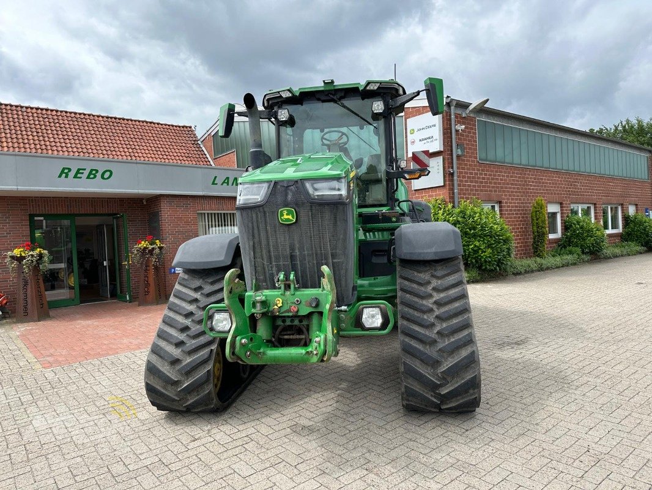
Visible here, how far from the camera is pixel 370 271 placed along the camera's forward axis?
175 inches

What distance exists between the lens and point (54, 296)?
11227mm

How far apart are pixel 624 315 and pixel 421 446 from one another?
6.10 m

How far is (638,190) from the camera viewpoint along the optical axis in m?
22.4

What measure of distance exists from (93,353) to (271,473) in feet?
15.0

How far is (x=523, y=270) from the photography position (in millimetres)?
13703

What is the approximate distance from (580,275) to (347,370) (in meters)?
10.8

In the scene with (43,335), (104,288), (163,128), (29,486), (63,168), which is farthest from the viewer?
(163,128)

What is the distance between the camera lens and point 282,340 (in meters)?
3.62

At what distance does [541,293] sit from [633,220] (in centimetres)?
1447

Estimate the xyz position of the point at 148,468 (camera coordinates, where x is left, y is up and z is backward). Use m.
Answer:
(1.19, -1.50, -3.08)

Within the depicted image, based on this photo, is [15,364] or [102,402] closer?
[102,402]

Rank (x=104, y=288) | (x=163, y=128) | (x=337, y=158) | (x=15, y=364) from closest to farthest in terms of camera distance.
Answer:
(x=337, y=158), (x=15, y=364), (x=104, y=288), (x=163, y=128)

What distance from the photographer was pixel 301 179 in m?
3.34

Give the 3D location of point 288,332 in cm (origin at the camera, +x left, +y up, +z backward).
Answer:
(29, -68, -358)

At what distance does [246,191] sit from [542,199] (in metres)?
14.8

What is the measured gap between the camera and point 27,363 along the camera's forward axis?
6.04 m

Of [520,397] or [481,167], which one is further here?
[481,167]

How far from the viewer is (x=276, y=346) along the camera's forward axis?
355cm

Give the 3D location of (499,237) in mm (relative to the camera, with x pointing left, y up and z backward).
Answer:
(-4634, 204, -12250)

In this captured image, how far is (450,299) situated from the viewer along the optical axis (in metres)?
3.56

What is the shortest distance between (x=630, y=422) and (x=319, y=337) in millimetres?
2499

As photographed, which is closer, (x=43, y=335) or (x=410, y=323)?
(x=410, y=323)
